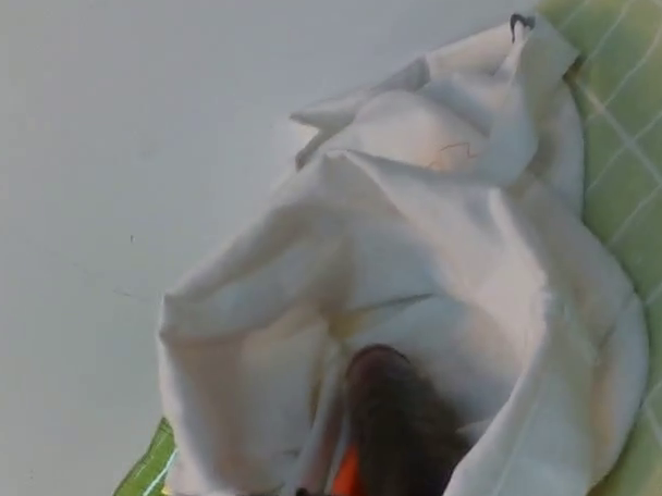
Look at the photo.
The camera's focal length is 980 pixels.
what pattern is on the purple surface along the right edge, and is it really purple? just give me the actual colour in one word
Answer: green
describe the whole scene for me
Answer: a crumpled white cloth bag lies open on a pale surface, with a dark rounded object and a bit of orange showing at its opening. there's a green surface with pale crossing lines on the right, and a bit of brighter green at the lower left.
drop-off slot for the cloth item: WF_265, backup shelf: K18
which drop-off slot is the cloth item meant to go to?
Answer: slot WF_265
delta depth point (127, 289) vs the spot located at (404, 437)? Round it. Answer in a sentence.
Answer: Point (127, 289) sits 19 centimeters further back.
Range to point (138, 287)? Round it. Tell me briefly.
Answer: Roughly 59 centimeters from the viewpoint.
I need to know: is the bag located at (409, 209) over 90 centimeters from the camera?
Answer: No
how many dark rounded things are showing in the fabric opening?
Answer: there's one dark rounded thing in the opening.
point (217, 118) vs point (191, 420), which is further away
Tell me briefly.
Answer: Point (217, 118).
